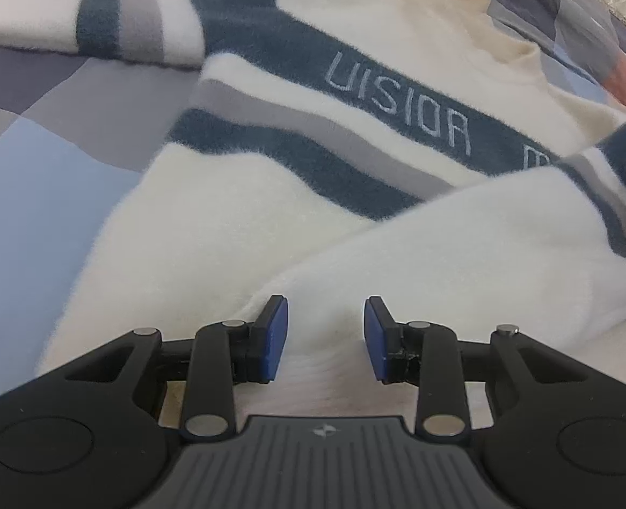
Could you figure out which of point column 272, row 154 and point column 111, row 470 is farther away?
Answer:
That would be point column 272, row 154.
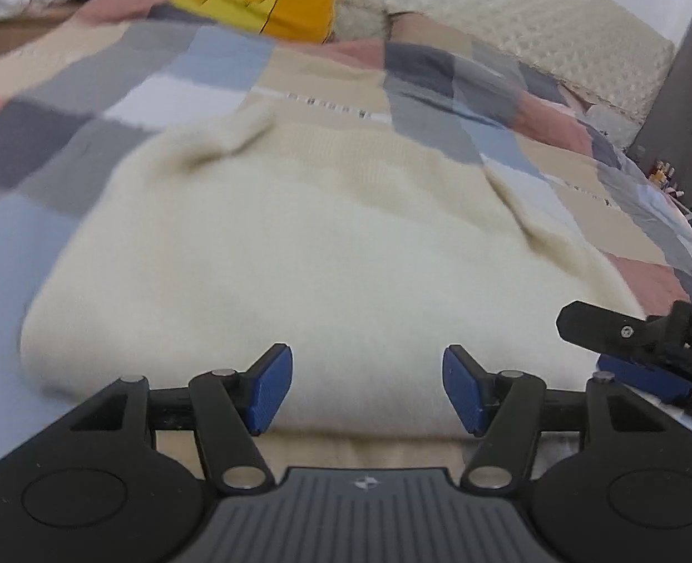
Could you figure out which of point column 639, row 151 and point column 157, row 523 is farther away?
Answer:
That would be point column 639, row 151.
